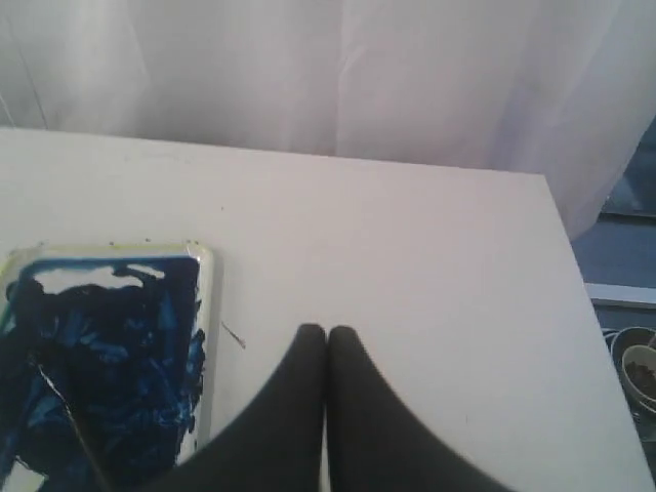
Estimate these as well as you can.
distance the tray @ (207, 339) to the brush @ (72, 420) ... 11.9 cm
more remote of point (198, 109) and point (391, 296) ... point (198, 109)
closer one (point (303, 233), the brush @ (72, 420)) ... the brush @ (72, 420)
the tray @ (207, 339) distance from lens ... 45.7 cm
